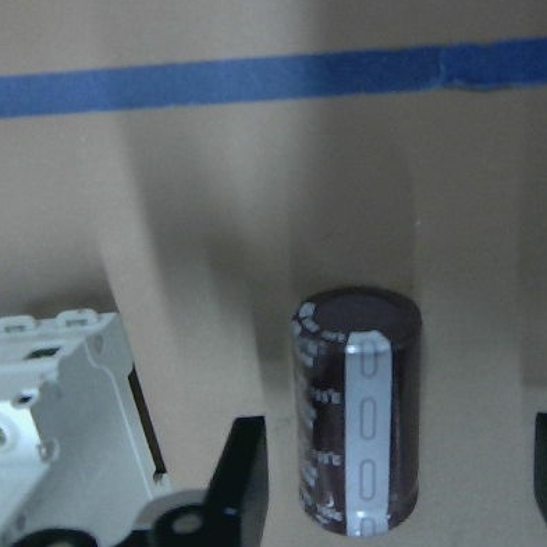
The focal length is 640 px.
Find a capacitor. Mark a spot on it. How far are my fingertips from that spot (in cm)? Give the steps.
Where the fingertips would meet: pixel (397, 446), depth ≈ 16.0 cm
Capacitor: pixel (358, 334), depth ≈ 13.6 cm
Ahead = object depth − fingertip depth = 13.6 − 16.0 = -2.4 cm
Right of the fingertips ≈ -1.0 cm
Down from the fingertips ≈ -3.3 cm
Straight-line distance = √(ahead² + right² + down²) = √((-2.4)² + (-1.0)² + (-3.3)²) = 4.2 cm
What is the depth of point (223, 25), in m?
0.143
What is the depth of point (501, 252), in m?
0.154
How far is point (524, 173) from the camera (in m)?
0.147
